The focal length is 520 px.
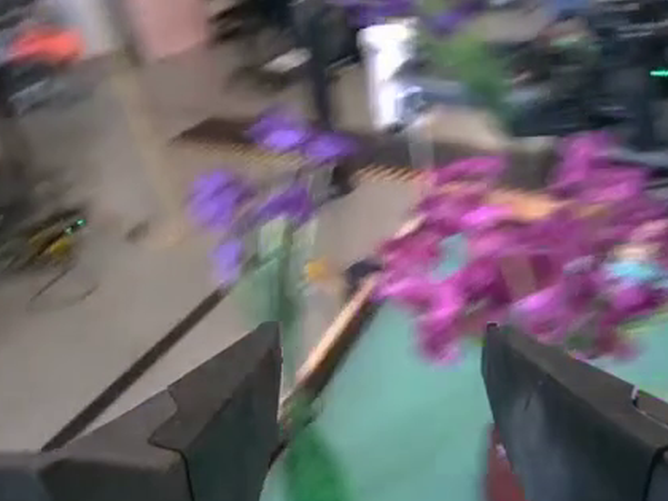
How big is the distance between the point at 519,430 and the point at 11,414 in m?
2.037

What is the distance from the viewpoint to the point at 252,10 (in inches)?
167.67

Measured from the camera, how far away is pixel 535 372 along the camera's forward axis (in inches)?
3.25

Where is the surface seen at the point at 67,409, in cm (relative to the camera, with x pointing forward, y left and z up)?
(170.5, 88.7, -53.0)

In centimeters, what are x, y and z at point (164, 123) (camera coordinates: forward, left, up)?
(386.6, 126.7, 95.1)

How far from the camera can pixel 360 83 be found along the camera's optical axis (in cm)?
409.6

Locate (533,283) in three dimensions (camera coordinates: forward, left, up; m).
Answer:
(0.282, -0.110, -0.018)

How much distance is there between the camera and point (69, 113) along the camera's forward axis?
4209 millimetres

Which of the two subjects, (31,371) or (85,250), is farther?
(85,250)

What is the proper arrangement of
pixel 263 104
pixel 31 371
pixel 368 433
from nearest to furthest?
pixel 368 433 < pixel 31 371 < pixel 263 104

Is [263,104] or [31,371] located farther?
[263,104]

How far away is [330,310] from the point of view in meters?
1.963

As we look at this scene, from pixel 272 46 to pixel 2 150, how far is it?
2.255m

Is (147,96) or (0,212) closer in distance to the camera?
(0,212)

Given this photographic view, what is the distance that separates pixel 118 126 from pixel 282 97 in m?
1.251

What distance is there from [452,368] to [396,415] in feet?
0.310

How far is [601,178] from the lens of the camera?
0.921ft

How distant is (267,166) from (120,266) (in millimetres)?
1083

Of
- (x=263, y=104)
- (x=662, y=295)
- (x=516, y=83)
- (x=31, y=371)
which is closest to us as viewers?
(x=662, y=295)

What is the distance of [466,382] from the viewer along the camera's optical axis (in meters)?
0.586

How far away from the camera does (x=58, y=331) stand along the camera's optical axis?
205.1 cm

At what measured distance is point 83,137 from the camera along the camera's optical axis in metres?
3.728

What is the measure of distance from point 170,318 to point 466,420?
168.8cm
